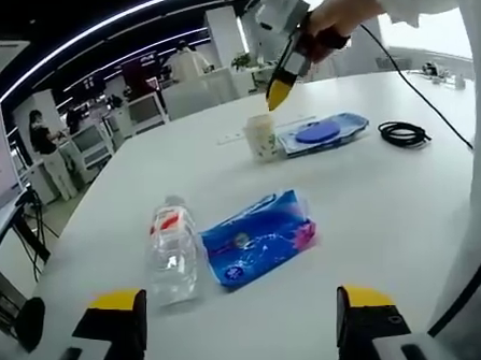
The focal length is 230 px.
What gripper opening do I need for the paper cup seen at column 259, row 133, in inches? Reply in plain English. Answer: Measured across, the paper cup seen at column 259, row 133 comes to 2.1 in.
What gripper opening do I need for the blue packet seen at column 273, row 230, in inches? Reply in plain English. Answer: Measured across, the blue packet seen at column 273, row 230 comes to 3.1 in.
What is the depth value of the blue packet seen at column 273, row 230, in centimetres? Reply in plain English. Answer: From the viewpoint of this photo, the blue packet seen at column 273, row 230 is 27.2 cm away.
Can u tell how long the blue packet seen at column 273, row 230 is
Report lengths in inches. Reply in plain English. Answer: Measured along its longest side, the blue packet seen at column 273, row 230 is about 5.1 in.
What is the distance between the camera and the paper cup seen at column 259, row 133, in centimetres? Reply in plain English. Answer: From where the picture was taken, the paper cup seen at column 259, row 133 is about 41.2 cm away.
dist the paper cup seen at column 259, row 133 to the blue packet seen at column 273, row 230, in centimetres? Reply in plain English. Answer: The estimated distance from the blue packet seen at column 273, row 230 to the paper cup seen at column 259, row 133 is 20.8 cm.
